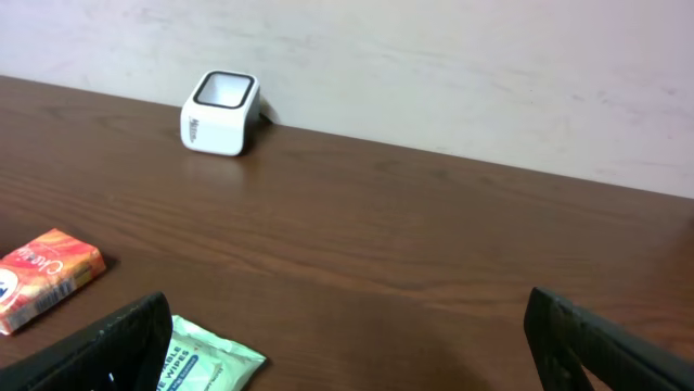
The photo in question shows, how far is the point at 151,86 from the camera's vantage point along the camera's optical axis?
633 mm

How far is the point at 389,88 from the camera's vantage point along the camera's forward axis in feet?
1.846

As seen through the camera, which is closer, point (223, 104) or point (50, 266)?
point (50, 266)

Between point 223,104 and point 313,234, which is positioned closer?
point 313,234

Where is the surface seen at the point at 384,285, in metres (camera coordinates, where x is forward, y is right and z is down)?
(0.323, 0.037, 0.083)

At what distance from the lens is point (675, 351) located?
0.986 feet

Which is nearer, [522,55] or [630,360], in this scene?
[630,360]

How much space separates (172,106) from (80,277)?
0.431 m

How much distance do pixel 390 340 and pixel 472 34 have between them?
0.444 metres

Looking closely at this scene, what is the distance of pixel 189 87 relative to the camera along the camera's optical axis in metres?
0.621

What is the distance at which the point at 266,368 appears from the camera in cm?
24.2

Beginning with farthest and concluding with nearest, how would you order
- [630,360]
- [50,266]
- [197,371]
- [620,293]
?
[620,293]
[50,266]
[197,371]
[630,360]

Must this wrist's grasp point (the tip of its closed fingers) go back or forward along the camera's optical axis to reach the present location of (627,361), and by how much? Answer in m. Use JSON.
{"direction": "back", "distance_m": 0.035}

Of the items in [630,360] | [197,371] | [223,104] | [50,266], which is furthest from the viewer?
[223,104]

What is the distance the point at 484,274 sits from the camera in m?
0.354

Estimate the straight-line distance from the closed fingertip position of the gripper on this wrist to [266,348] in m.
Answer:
0.187

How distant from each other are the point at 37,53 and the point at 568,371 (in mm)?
883

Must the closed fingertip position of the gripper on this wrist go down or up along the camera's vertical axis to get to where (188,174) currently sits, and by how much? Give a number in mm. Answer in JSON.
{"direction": "up", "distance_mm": 60}

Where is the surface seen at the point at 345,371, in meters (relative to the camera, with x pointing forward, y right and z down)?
(0.247, 0.001, 0.125)

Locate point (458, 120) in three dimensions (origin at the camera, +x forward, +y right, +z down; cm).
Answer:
(57.2, 18.6, -12.0)

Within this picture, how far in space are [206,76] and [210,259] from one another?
0.284m

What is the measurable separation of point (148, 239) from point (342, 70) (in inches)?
14.86

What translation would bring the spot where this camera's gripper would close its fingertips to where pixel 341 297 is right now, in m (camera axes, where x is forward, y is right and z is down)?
(0.210, -0.002, 0.054)

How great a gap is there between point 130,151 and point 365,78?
35.9 centimetres

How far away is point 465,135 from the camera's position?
583 mm

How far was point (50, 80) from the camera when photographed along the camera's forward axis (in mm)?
665

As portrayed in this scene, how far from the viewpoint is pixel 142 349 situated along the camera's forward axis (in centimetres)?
8.3
